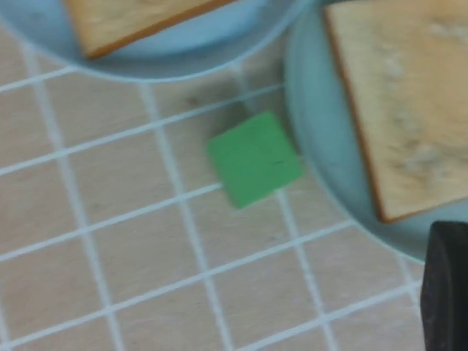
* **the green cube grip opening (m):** 0.036
